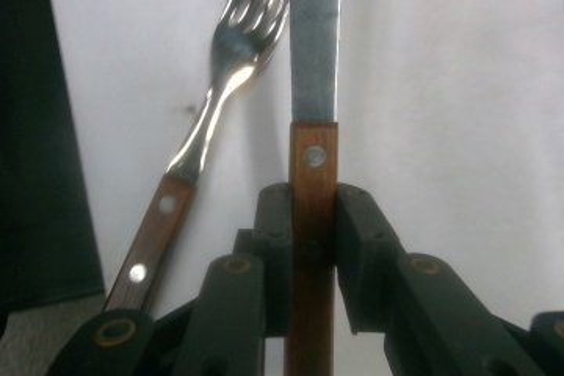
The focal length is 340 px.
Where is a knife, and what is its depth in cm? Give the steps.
Position in the image: (307, 227)
Edge pixels: (292, 187), (336, 188)
Apparent size = √((336 − 292)² + (188 − 187)²) = 44 px
True size ≈ 1.1 cm
Distance = focal length × true size / apparent size = 340 × 1.1 / 44 = 8.5 cm
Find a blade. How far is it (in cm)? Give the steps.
Position in the image: (317, 33)
Edge pixels: (292, 61), (337, 61)
Apparent size = 337 − 292 = 45 px
True size ≈ 1.1 cm
Distance = focal length × true size / apparent size = 340 × 1.1 / 45 = 8.3 cm
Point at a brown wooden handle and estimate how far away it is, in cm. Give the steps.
Position in the image: (130, 295)
Edge pixels: (133, 239), (164, 253)
Apparent size = √((164 − 133)² + (253 − 239)²) = 34 px
True size ≈ 1.3 cm
Distance = focal length × true size / apparent size = 340 × 1.3 / 34 = 13.0 cm
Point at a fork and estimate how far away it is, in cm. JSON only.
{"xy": [253, 19], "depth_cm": 13.9}
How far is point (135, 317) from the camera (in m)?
0.06
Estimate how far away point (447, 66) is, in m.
0.15
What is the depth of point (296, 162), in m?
0.09
